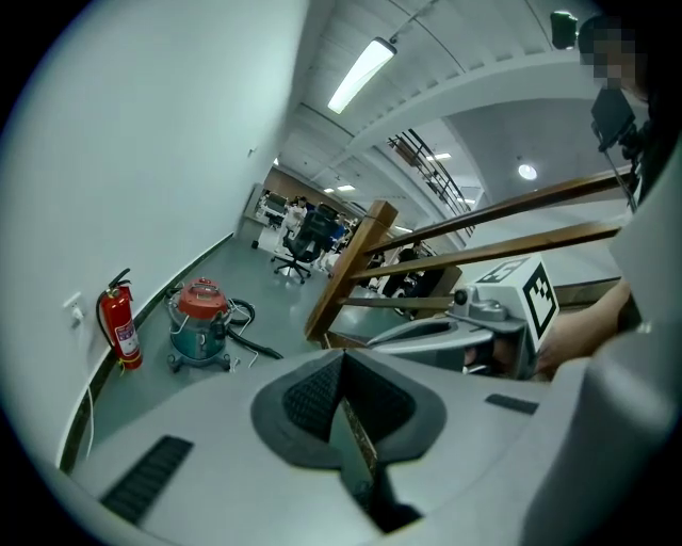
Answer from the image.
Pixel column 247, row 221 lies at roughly 2.55 m from the camera.
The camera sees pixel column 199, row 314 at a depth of 0.54 m.
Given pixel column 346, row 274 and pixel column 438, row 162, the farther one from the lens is pixel column 438, row 162.
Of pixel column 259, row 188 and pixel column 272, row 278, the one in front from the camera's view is pixel column 272, row 278.
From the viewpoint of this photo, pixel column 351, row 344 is 1.04 m away.
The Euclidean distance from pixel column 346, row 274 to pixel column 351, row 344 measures 0.50 m.
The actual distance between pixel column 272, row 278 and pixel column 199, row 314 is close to 1.50 m.
